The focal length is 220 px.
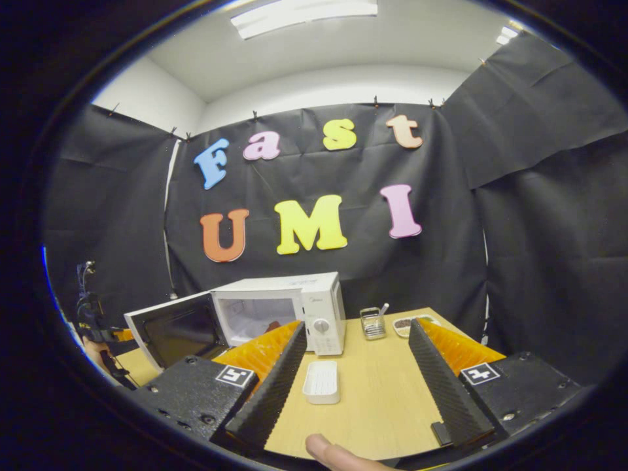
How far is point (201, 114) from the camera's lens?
1.47m

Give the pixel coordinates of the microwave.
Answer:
(284, 304)

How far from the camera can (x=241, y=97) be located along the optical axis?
4.572 ft

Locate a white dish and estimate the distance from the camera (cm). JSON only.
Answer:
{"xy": [320, 382], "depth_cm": 35.9}

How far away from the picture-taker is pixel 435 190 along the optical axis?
3.018 feet

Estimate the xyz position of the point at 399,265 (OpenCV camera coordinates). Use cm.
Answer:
(39.6, 16.3, 91.3)

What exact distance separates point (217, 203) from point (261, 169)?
331mm

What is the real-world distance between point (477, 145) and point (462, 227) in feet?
1.69

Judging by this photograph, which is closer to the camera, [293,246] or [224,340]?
[224,340]

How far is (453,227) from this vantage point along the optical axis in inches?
33.97

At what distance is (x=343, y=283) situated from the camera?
94.9cm

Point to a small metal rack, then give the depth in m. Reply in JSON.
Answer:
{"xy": [373, 323], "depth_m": 0.646}

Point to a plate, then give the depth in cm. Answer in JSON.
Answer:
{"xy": [403, 330], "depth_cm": 61.0}

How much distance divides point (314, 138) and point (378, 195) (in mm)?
529

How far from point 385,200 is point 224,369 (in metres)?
1.01

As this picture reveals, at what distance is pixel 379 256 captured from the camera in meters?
0.93

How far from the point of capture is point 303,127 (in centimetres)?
110.1

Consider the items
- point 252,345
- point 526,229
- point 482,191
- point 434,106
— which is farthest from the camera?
point 434,106

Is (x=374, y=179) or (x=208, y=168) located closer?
(x=374, y=179)

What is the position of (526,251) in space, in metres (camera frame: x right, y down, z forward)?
(0.851, 0.070, 0.518)

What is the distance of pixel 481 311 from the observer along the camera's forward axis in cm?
76.5
